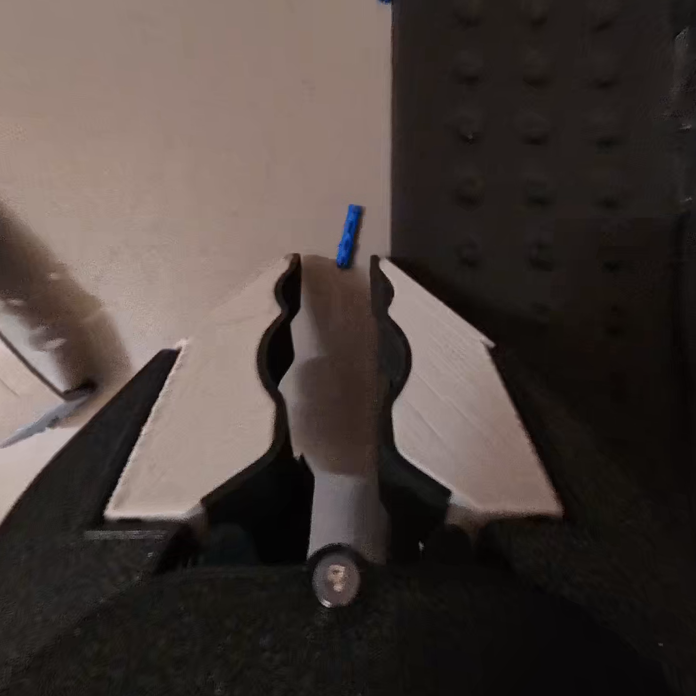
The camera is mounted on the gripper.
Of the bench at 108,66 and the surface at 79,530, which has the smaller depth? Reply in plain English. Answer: In the comparison between the bench at 108,66 and the surface at 79,530, the closer to the camera is the surface at 79,530.
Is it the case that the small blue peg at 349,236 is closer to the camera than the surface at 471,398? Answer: no
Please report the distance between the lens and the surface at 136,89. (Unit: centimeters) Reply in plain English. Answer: From the lens, the surface at 136,89 is about 15.2 centimeters away.
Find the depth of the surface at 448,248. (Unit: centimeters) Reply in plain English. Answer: The distance from the camera to the surface at 448,248 is 14.3 centimeters.
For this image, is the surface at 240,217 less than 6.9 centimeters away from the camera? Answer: no
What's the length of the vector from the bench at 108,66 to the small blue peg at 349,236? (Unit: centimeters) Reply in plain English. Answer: The distance of the bench at 108,66 from the small blue peg at 349,236 is about 11.2 centimeters.
